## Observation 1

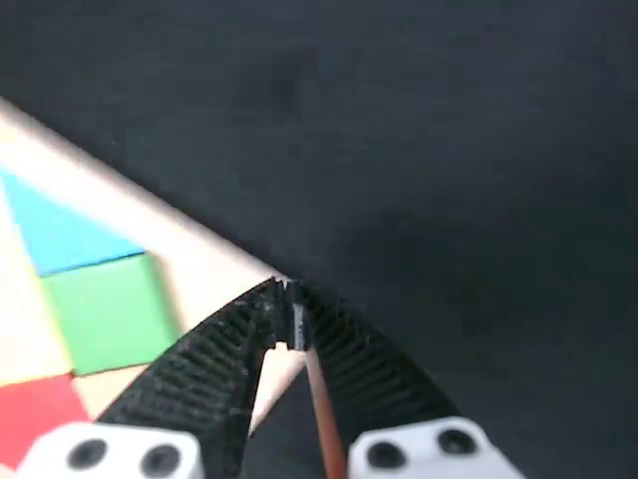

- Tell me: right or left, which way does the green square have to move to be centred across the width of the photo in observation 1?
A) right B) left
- A)
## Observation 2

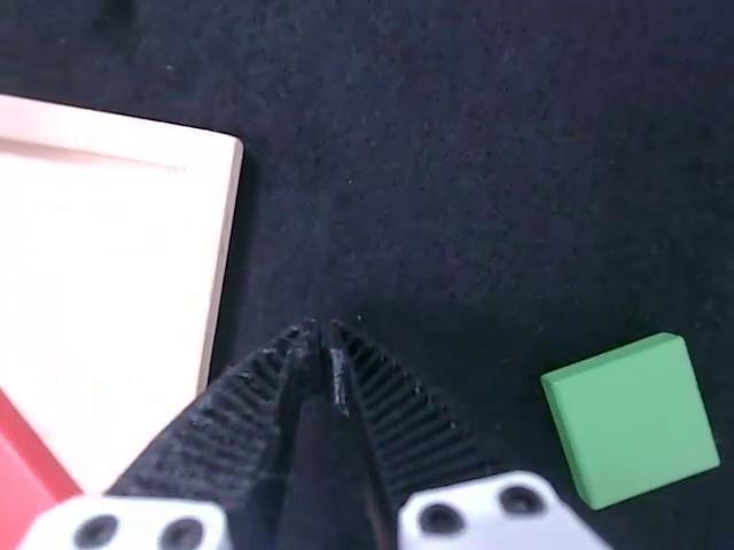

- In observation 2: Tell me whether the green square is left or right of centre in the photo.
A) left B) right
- B)
